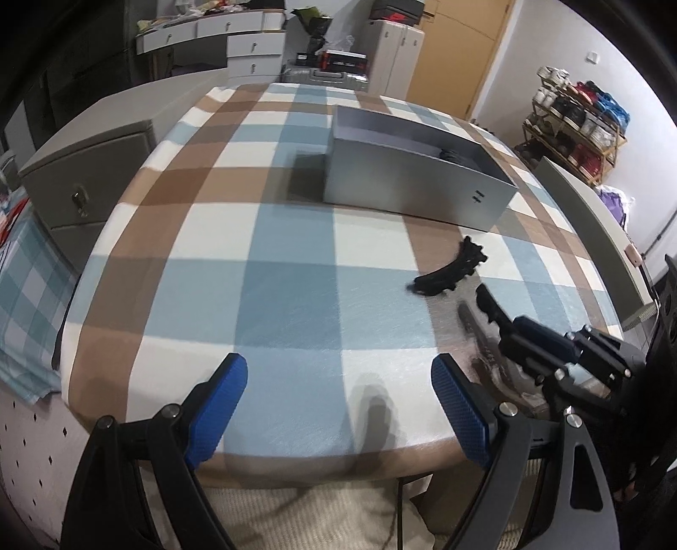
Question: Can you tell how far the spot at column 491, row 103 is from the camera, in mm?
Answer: Approximately 1635 mm.

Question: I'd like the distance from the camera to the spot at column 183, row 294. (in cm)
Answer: Approximately 15.0 cm.

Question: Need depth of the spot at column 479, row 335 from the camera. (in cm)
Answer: Approximately 17.2 cm.

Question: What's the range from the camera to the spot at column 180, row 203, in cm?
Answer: Approximately 19.5 cm.

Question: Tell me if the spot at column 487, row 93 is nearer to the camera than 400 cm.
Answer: Yes.

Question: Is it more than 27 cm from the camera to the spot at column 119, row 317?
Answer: No.

